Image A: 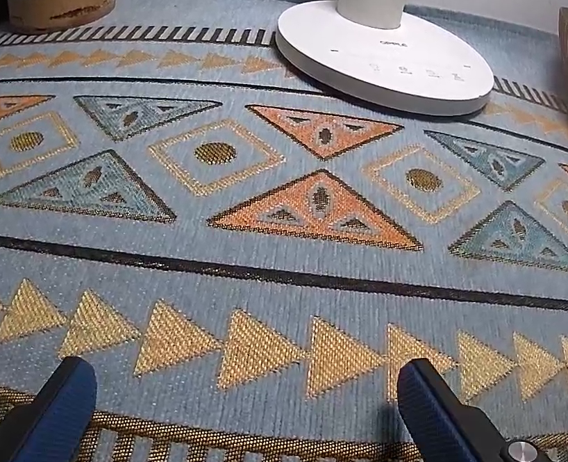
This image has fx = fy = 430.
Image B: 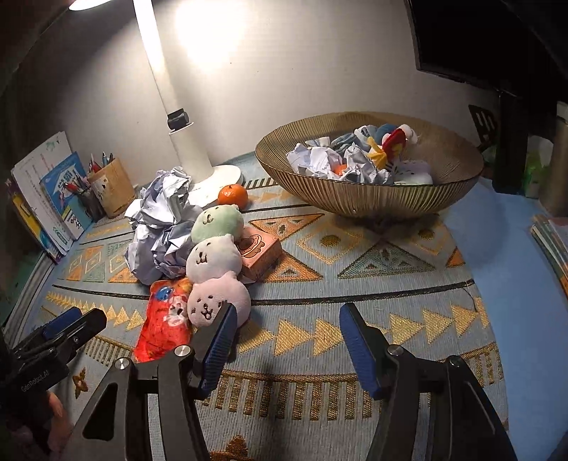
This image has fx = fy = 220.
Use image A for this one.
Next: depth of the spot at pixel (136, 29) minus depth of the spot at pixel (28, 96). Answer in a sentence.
Along the viewing axis, the spot at pixel (136, 29) lies beyond the spot at pixel (28, 96) by 3 inches.
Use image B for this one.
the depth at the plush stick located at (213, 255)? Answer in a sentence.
The camera sees the plush stick located at (213, 255) at a depth of 6 inches.
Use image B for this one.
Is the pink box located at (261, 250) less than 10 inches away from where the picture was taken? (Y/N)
Y
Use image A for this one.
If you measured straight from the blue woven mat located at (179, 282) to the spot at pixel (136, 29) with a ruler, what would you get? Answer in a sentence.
Going straight from the blue woven mat located at (179, 282) to the spot at pixel (136, 29) covers 9 inches.
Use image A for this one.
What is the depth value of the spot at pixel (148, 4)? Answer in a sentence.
The spot at pixel (148, 4) sits 13 inches from the camera.
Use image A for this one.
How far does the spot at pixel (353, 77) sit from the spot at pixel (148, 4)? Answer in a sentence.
Going straight from the spot at pixel (148, 4) to the spot at pixel (353, 77) covers 8 inches.
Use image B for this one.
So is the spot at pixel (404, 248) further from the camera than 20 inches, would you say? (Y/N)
N
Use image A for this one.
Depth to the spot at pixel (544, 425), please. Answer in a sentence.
The spot at pixel (544, 425) has a depth from the camera of 5 inches.
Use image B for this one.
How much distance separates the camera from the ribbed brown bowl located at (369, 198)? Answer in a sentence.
The ribbed brown bowl located at (369, 198) appears at a camera distance of 6 inches.
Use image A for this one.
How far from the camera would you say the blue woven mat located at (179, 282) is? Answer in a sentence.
The blue woven mat located at (179, 282) has a depth from the camera of 6 inches.
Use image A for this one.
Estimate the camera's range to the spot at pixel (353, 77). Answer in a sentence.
From where the picture was taken, the spot at pixel (353, 77) is about 9 inches away.
